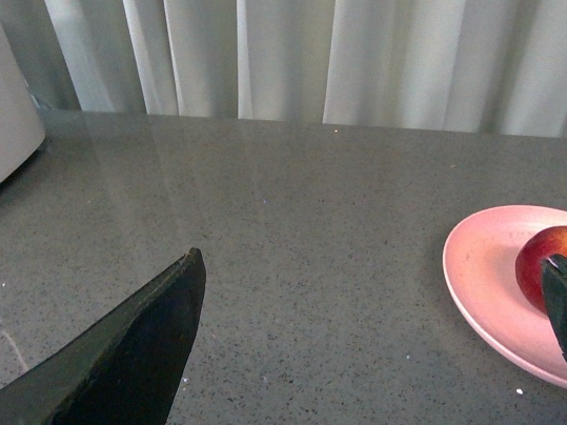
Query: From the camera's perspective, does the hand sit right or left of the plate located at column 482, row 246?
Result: left
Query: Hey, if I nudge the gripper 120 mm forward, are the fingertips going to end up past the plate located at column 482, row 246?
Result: no
